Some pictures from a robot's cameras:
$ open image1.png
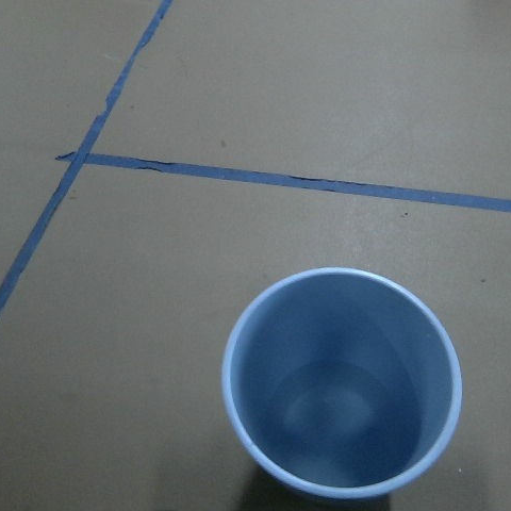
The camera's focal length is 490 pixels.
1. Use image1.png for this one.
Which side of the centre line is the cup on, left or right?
right
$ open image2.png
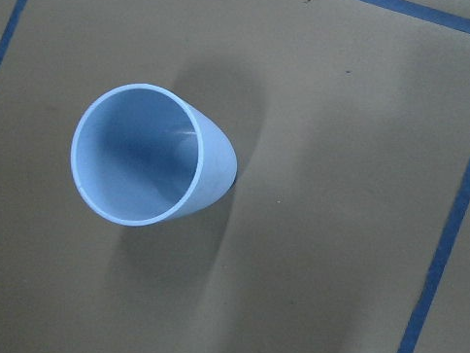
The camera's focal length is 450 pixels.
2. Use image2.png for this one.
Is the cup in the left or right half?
left
